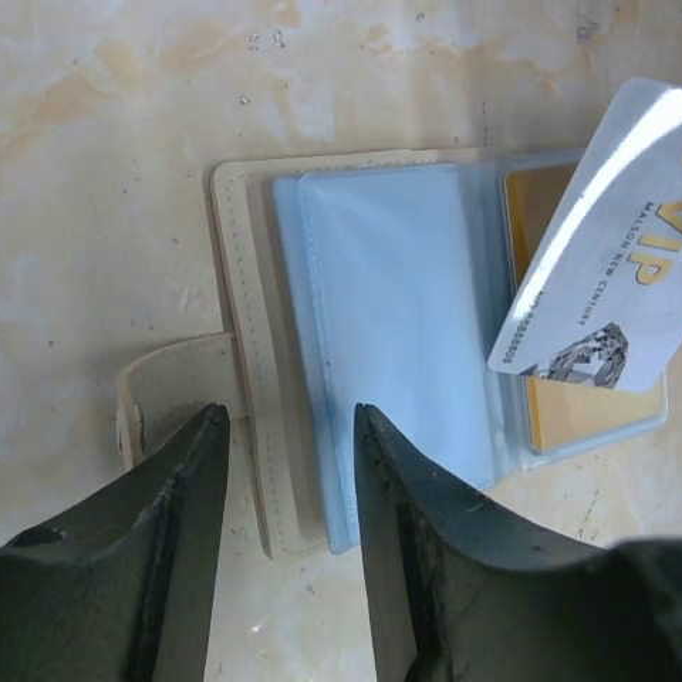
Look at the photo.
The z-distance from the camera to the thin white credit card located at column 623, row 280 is 7 inches.
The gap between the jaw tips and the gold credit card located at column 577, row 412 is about 4 inches.
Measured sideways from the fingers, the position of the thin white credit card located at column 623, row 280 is 4 inches right.
